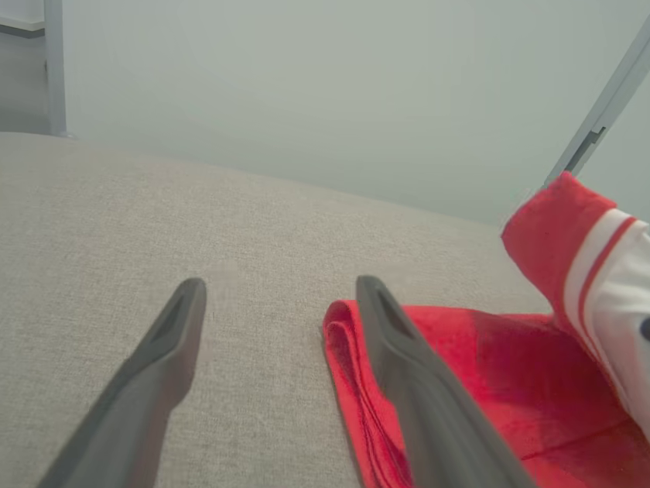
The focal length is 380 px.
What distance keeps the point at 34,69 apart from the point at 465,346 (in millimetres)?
2281

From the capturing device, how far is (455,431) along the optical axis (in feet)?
0.209

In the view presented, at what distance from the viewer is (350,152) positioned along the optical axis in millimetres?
742

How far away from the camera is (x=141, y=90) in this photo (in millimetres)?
631

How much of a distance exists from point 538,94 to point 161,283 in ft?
2.476

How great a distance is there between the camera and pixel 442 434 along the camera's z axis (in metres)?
0.064

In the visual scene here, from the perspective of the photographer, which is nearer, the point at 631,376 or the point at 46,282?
the point at 631,376

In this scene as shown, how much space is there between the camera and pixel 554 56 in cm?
68.8

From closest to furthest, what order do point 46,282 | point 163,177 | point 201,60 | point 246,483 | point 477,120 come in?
1. point 246,483
2. point 46,282
3. point 163,177
4. point 201,60
5. point 477,120

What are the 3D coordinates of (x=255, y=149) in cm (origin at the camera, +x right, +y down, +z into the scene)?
(-13.3, -17.9, 71.8)

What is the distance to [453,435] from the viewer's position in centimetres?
6.3

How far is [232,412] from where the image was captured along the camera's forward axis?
18.3 cm

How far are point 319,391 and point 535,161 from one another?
0.769 m

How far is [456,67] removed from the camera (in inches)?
26.69

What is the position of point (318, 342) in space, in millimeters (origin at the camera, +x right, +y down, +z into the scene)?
(-5, 60, 235)

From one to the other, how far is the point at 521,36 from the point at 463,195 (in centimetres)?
30.3

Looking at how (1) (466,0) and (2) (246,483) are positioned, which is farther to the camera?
(1) (466,0)
